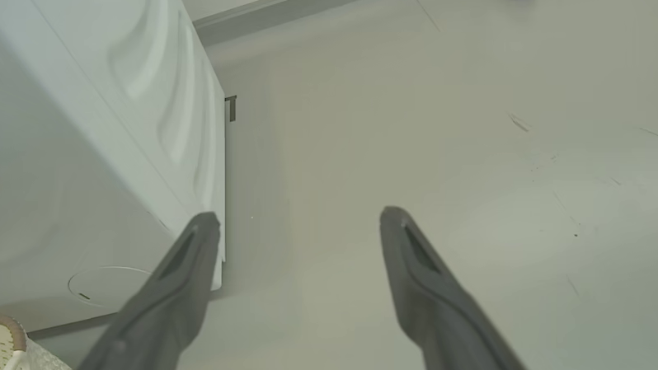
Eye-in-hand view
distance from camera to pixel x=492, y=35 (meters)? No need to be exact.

0.76 m.

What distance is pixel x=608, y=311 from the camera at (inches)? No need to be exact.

17 in.

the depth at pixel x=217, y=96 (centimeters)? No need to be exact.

70 cm.

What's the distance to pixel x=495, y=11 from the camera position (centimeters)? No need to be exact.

80 cm.

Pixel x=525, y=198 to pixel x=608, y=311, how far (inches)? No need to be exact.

6 in.

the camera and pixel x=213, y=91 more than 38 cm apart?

Yes.

